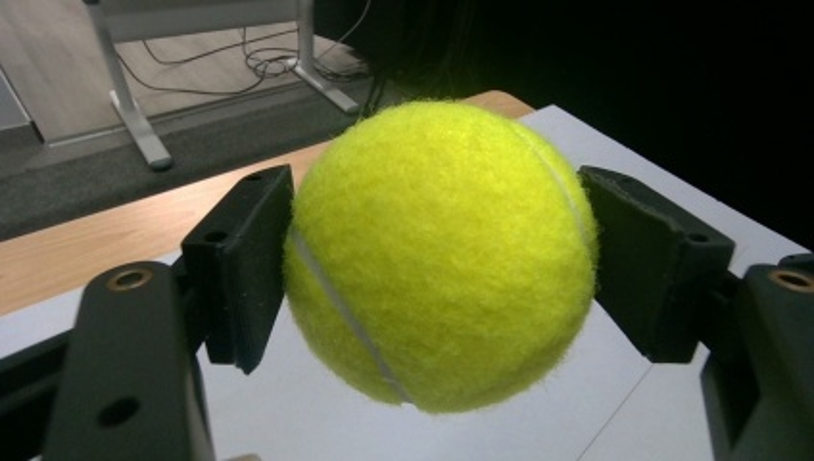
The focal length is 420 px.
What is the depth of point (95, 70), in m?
1.84
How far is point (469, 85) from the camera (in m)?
1.65
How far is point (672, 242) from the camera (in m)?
0.08
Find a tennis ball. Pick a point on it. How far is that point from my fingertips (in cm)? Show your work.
Where the fingertips would meet: pixel (425, 212), depth ≈ 10.8 cm
Tennis ball: pixel (438, 266), depth ≈ 7.8 cm
Forward = object depth - fingertip depth = 7.8 - 10.8 = -3.0 cm
Right of the fingertips ≈ 0.1 cm
Down from the fingertips ≈ 1.1 cm
Straight-line distance = √(forward² + right² + down²) = √((-3.0)² + 0.1² + 1.1²) = 3.2 cm
